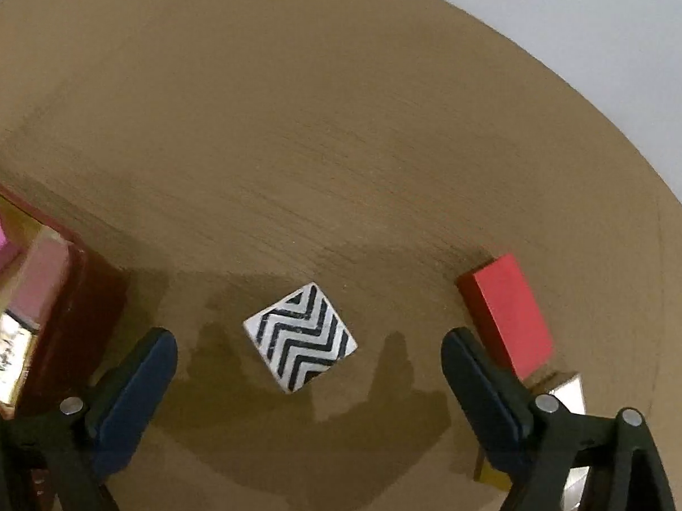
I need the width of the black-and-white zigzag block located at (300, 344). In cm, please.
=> 3.7
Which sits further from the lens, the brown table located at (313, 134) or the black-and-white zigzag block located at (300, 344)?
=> brown table
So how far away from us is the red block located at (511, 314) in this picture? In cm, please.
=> 14.0
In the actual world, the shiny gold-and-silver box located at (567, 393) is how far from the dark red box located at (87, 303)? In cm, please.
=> 22.1
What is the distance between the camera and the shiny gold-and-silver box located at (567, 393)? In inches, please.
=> 5.1
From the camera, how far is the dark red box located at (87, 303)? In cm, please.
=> 10.3
